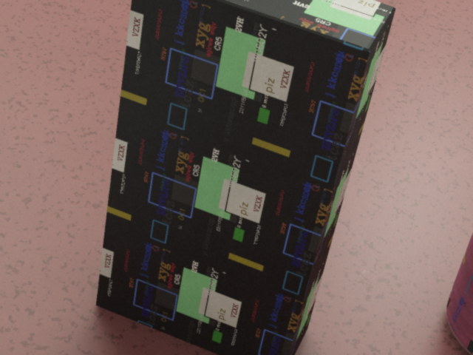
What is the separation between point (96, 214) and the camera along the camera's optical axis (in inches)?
24.75

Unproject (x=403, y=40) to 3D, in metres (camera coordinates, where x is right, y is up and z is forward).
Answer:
(0.113, 0.093, 0.815)

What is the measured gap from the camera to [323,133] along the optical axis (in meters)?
0.473

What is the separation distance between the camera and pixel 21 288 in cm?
57.8

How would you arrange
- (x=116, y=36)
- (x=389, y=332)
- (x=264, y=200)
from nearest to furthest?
1. (x=264, y=200)
2. (x=389, y=332)
3. (x=116, y=36)

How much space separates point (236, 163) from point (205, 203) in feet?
0.092

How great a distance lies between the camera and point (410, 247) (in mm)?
647

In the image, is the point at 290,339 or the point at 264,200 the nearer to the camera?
the point at 264,200

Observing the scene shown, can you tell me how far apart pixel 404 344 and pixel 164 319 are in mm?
120

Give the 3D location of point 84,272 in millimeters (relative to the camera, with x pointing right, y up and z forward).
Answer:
(-75, -47, 594)

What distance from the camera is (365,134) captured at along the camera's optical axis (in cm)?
72.2

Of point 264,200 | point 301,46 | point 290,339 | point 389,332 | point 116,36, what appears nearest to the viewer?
point 301,46

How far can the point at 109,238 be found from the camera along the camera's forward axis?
54.8 centimetres

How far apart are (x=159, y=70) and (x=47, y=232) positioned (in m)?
0.159

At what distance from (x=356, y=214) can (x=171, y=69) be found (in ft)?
0.691

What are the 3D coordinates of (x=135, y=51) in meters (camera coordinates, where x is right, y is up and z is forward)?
(-0.041, 0.051, 0.485)

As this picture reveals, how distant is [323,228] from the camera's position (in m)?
0.502

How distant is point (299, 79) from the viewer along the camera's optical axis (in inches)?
18.24

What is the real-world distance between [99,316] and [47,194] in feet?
0.301

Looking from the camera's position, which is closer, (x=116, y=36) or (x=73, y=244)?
(x=73, y=244)

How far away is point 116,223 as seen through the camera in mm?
541

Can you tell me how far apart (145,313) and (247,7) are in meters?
0.176
